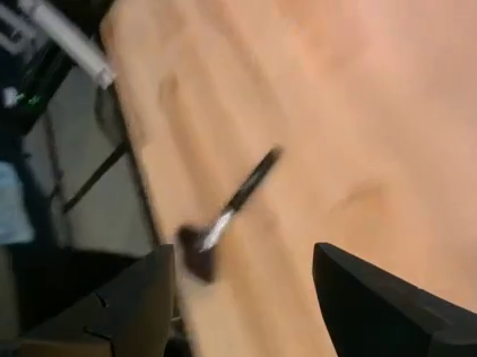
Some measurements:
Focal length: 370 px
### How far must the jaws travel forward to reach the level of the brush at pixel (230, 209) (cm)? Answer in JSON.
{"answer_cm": 22.2}

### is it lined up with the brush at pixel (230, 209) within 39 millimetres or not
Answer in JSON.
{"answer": false}

